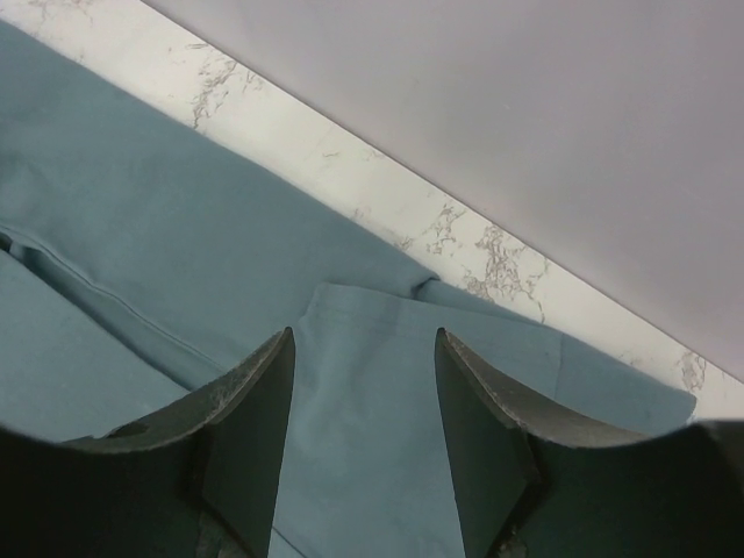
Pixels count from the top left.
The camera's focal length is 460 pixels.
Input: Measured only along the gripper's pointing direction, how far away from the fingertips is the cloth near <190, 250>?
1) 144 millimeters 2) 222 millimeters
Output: 1) 144 millimeters
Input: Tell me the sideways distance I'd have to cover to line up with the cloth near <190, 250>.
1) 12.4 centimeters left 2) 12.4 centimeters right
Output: 1) 12.4 centimeters left
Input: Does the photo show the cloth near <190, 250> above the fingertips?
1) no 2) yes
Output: 2) yes
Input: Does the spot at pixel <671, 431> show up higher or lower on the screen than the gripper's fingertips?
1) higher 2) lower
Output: 2) lower
